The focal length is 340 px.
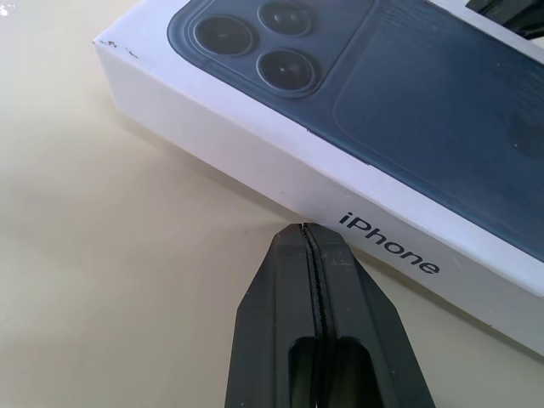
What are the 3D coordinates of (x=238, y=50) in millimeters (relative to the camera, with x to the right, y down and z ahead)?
(-9, -39, 85)

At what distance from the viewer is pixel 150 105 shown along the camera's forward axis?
84 mm

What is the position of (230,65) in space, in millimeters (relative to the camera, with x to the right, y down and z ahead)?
(-10, -34, 82)

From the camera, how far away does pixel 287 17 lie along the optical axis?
0.306ft

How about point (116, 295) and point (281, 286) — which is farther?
point (116, 295)

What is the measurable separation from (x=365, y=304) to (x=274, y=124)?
0.044m

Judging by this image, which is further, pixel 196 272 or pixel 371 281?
pixel 196 272

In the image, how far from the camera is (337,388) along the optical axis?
2.45 inches

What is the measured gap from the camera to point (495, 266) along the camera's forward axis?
2.98 inches

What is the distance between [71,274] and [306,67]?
0.088m

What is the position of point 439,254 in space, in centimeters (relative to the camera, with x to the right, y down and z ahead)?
(4.0, 1.2, 8.0)

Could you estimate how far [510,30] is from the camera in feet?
0.398

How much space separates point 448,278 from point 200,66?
0.081 m

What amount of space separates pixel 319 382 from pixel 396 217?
0.039 meters

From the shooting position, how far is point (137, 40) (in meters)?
0.079

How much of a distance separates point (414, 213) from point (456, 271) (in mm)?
20

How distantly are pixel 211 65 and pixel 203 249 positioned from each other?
0.172 feet

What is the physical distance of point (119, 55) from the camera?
0.246ft

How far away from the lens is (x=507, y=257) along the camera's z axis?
77 millimetres

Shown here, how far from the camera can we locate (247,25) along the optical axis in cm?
8.9
